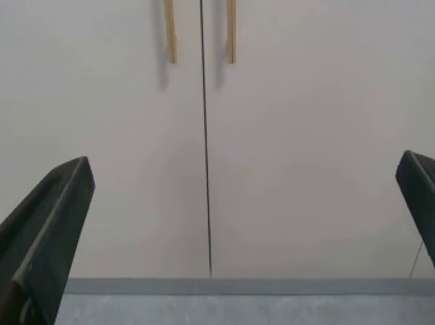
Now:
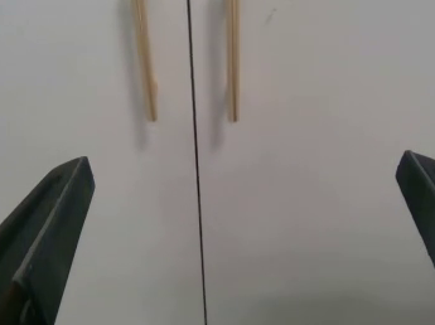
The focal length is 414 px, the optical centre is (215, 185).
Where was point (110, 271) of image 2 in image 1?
[135, 193]
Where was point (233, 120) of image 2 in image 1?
[232, 62]
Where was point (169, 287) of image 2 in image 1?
[181, 208]
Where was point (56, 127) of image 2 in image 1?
[101, 71]
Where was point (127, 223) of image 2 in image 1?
[151, 150]
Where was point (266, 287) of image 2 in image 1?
[258, 208]
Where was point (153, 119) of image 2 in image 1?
[173, 62]
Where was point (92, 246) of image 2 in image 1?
[123, 170]
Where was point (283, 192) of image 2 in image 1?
[269, 123]
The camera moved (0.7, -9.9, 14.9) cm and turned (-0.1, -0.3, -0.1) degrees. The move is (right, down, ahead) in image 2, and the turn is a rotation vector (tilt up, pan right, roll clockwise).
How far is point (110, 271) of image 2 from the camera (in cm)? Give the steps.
In image 1: (135, 193)
Lens distortion: small
With the camera's turn undone = (135, 193) rotated by (0.1, 0.3, 0.1) degrees = (137, 192)
Disparity in y = 192 - 271 = -79 px
Pixels from centre = 192 - 185 = 7 px
Depth = (focal length * move down - pixels from centre * move ahead) / disparity = (414 * (-9.9) - 7 * 14.9) / (-79) = (-4098.6 - 104.3) / (-79) = -4202.9 / (-79) = 53.2 cm
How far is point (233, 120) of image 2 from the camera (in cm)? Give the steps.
In image 1: (232, 62)
Lens distortion: small
With the camera's turn undone = (232, 62) rotated by (0.1, 0.3, 0.1) degrees = (234, 61)
Disparity in y = 61 - 120 = -59 px
Pixels from centre = 61 - 185 = -124 px
Depth = (focal length * move down - pixels from centre * move ahead) / disparity = (414 * (-9.9) - (-124) * 14.9) / (-59) = (-4098.6 - (-1847.6)) / (-59) = -2251 / (-59) = 38.2 cm
